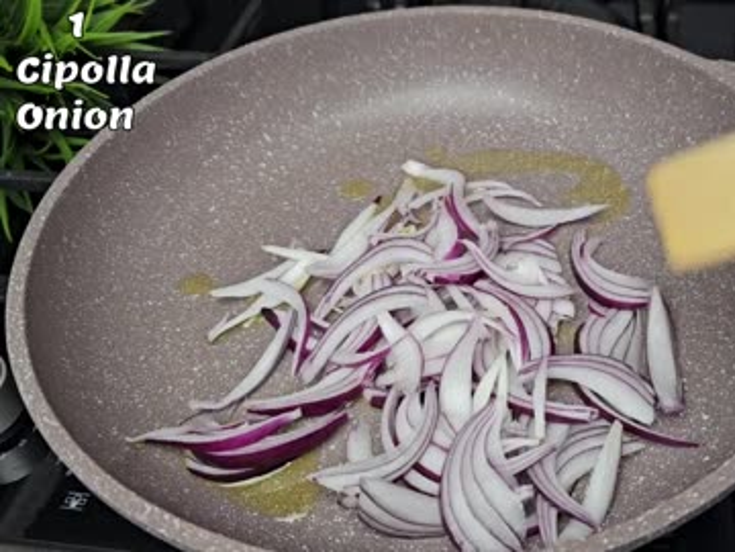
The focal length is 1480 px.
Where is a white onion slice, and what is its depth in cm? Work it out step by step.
Position in the image: (540, 213)
Opposite edges: (486, 207), (605, 207)
Apparent size = 605 − 486 = 119 px
True size ≈ 4.9 cm
Depth = focal length × true size / apparent size = 1480 × 4.9 / 119 = 60.9 cm
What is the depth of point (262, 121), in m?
0.64
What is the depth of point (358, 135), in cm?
64.9
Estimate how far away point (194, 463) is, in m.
0.53
